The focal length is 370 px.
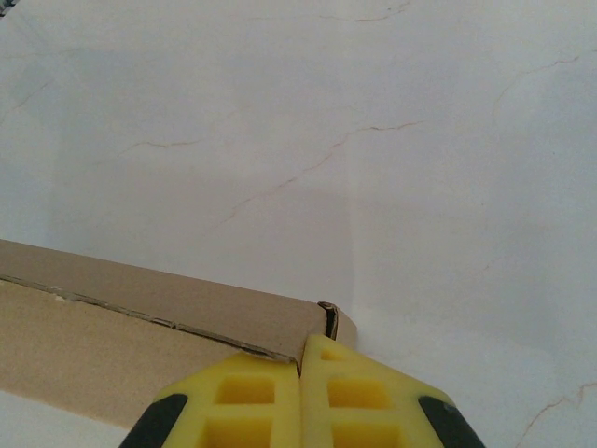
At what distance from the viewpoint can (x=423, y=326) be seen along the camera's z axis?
0.867 ft

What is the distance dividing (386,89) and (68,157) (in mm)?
363

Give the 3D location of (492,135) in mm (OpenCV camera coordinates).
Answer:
(178, -80, 329)

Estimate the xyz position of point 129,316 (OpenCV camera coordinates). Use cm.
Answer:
(-4.5, 2.5, 9.7)

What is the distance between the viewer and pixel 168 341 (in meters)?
0.093

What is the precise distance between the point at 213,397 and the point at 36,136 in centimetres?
50.7

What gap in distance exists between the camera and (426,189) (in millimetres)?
316

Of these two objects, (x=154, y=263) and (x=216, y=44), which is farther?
(x=216, y=44)

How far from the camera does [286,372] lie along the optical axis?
0.238 feet

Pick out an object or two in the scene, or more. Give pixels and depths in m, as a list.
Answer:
- box (112, 327): 0.101 m

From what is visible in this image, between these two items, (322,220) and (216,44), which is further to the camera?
(216,44)

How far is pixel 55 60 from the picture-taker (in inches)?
20.37

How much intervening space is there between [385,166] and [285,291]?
145mm

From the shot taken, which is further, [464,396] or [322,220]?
[322,220]

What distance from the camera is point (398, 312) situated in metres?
0.272

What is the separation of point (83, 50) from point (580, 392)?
0.663m

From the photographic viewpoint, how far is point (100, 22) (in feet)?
1.781

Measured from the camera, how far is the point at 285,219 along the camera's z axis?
0.327m
